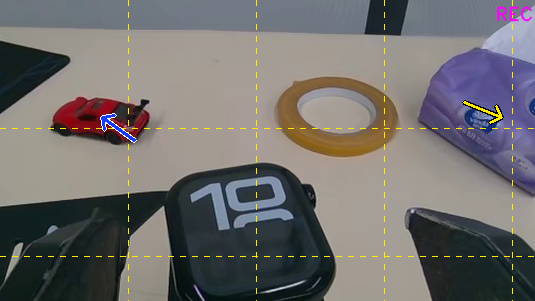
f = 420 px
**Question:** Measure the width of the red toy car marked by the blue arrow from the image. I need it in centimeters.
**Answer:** 3.9

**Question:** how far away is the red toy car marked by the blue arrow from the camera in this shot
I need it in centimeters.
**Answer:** 40.4

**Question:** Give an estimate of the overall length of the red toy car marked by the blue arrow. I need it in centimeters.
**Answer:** 9.7

